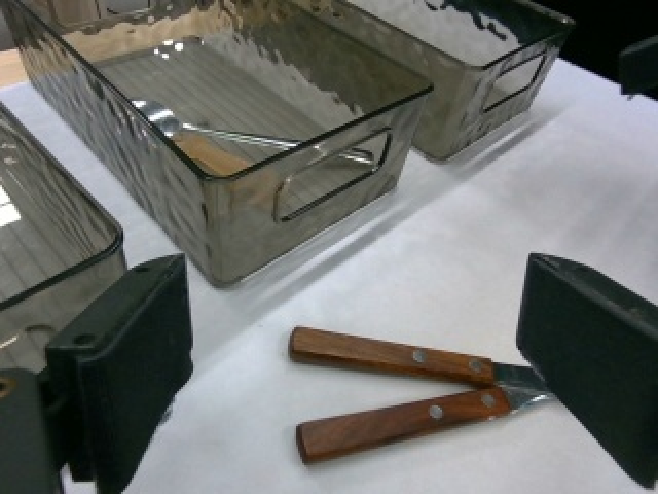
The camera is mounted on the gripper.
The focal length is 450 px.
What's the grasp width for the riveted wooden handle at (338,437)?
13 mm
